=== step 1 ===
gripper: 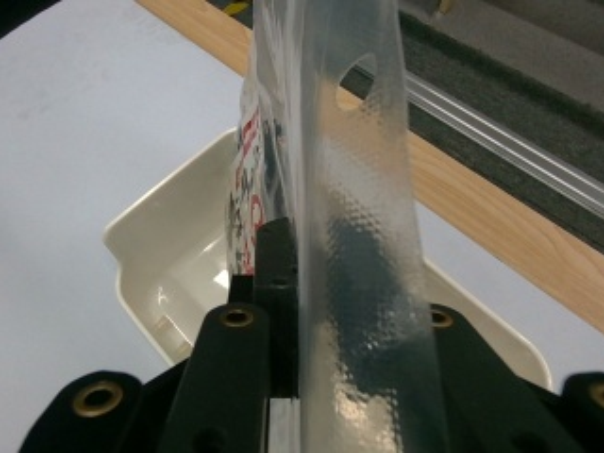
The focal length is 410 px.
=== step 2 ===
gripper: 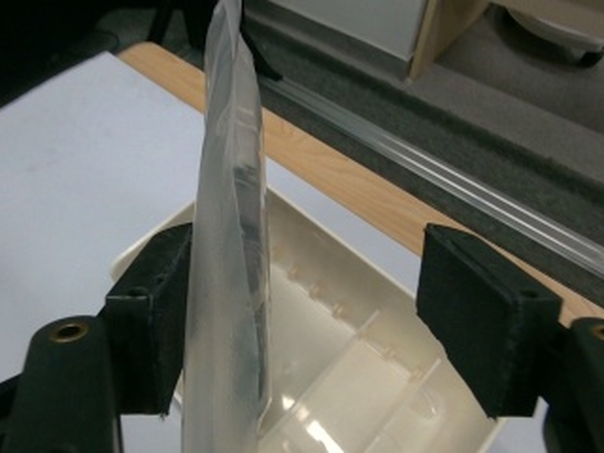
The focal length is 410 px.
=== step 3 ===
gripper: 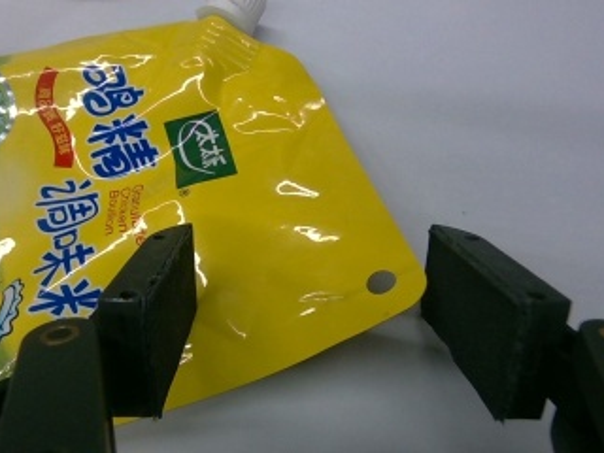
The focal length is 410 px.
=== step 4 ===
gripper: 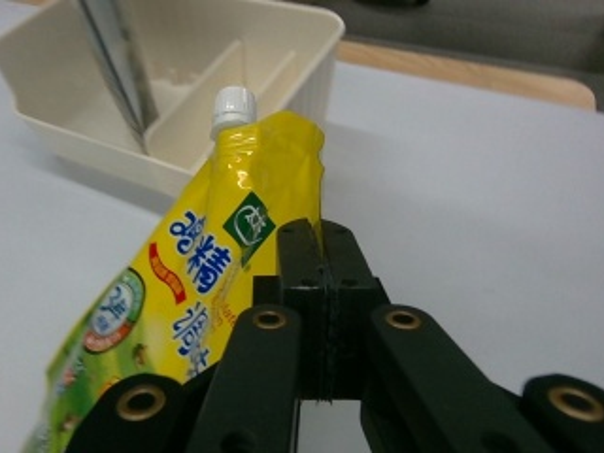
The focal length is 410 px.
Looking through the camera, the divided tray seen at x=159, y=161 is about 25.7 cm away.
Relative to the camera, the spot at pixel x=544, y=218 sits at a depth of 29.1 cm.
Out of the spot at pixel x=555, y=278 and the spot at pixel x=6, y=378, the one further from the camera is the spot at pixel x=555, y=278.
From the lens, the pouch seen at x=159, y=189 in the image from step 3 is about 12.4 cm away.
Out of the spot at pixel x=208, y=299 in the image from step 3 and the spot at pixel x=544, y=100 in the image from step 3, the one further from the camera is the spot at pixel x=544, y=100 in the image from step 3.
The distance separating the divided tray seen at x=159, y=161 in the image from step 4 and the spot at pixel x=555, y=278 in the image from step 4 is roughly 25.9 cm.
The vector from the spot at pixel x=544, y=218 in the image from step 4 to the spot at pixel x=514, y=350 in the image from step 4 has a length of 10.4 cm.
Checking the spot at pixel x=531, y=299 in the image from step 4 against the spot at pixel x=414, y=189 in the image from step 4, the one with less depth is the spot at pixel x=531, y=299 in the image from step 4.
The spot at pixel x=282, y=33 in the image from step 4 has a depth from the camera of 30.7 cm.
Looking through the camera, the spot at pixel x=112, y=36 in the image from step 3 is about 15.3 cm away.
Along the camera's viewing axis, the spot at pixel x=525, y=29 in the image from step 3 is 15.7 cm out.
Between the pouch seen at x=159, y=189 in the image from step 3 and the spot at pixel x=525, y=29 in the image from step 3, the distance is 14.5 cm.
